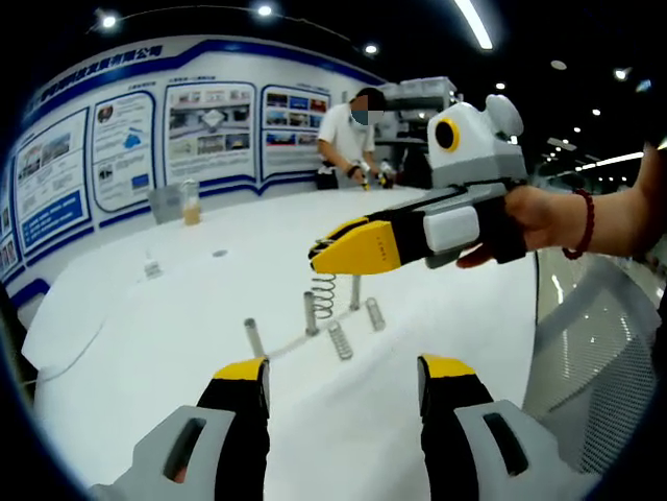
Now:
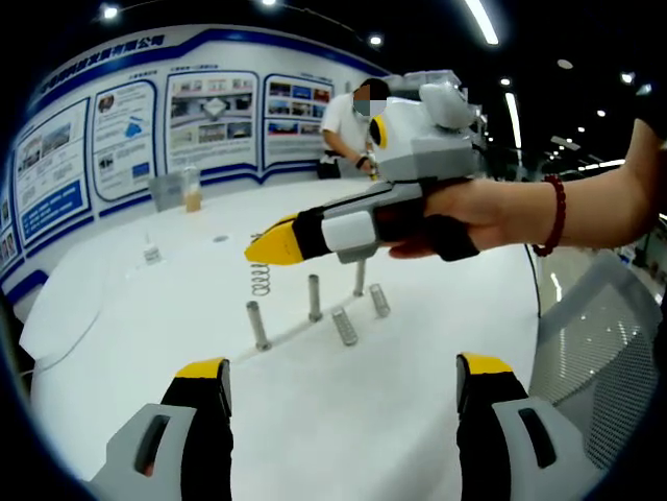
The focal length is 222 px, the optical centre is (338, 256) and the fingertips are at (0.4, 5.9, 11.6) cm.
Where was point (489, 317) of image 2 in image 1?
[486, 326]
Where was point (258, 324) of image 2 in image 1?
[256, 340]
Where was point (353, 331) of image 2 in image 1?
[349, 346]
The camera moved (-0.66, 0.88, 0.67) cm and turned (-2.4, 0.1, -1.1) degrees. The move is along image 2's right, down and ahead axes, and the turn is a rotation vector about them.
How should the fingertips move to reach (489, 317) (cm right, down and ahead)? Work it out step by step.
In image 1: (486, 326)
Lens distortion: too large to triangulate
Estimated depth: about 24.8 cm
Right of the camera: about 21.0 cm
Down from the camera: about 8.6 cm
Offset = (right, down, depth) - fingertips = (21.0, 8.6, 24.8) - (0.4, 5.9, 11.6) = (20.6, 2.7, 13.2) cm
Between the fingers? no
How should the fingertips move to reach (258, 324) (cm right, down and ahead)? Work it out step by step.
In image 1: (256, 340)
Lens distortion: small
Without the rotation = (256, 340) rotated by (2.4, -0.1, 1.1) degrees = (255, 328)
Disparity in y = 328 - 324 = 4 px, too small to triangulate
Estimated depth: about 19.3 cm
Right of the camera: about -7.5 cm
Down from the camera: about 6.4 cm
Offset = (right, down, depth) - fingertips = (-7.5, 6.4, 19.3) - (0.4, 5.9, 11.6) = (-7.9, 0.5, 7.7) cm
Between the fingers? no
